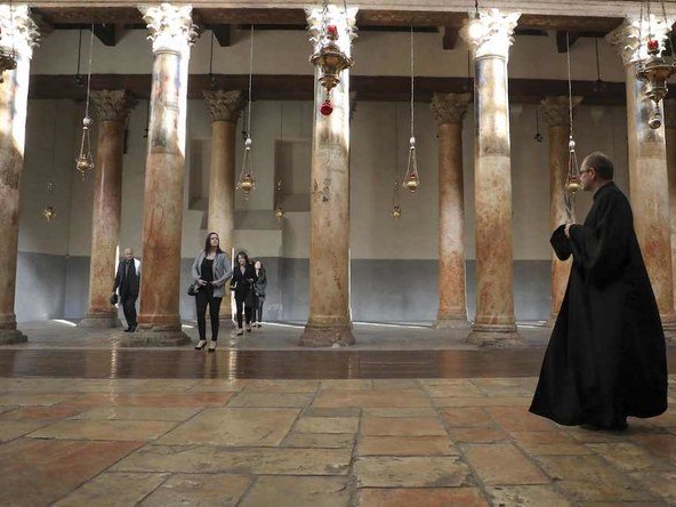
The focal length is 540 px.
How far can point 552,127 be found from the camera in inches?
576

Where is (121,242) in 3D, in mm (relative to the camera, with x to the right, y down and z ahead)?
(-7193, -361, 18048)

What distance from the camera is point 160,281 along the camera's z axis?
30.4ft

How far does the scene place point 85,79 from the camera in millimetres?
14058

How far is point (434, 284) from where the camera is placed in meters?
18.0

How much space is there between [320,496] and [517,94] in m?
14.4

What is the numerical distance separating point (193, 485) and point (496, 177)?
832 centimetres

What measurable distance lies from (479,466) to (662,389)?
142cm

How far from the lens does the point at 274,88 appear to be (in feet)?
48.1

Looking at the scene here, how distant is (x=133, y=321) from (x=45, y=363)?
15.4 ft

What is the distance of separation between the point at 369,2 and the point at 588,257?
793cm

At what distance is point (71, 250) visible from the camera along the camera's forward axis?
17844 mm

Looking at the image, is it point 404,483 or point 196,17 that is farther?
point 196,17

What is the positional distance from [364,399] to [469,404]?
821 millimetres

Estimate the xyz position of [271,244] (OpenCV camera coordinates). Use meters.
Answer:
(-2.17, -0.28, 17.53)

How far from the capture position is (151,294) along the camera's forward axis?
920 cm

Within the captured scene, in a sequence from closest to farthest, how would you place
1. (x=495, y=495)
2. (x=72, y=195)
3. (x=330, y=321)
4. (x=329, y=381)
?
(x=495, y=495) < (x=329, y=381) < (x=330, y=321) < (x=72, y=195)

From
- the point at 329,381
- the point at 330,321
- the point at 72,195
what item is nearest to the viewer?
the point at 329,381

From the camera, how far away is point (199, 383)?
5.03 m

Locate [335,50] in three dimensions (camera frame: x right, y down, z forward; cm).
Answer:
(-4, -258, 685)

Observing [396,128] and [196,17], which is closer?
[196,17]

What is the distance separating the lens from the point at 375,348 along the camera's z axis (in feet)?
28.1

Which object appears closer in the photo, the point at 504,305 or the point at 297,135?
the point at 504,305
